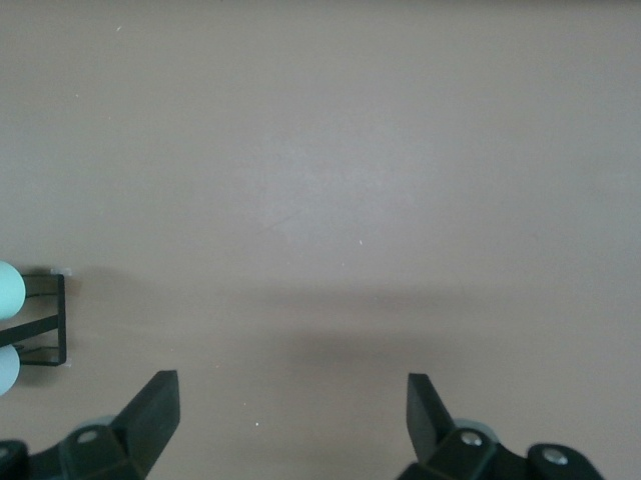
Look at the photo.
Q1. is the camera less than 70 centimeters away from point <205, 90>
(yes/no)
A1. Yes

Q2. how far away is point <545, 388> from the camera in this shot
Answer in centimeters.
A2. That's 53 centimeters.

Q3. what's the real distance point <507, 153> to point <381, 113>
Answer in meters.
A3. Roughly 0.18 meters in a straight line.

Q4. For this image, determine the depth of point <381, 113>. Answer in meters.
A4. I'd estimate 0.53 meters.

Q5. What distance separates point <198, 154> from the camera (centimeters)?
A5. Depth: 54 centimeters.

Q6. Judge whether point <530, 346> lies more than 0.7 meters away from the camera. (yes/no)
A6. No

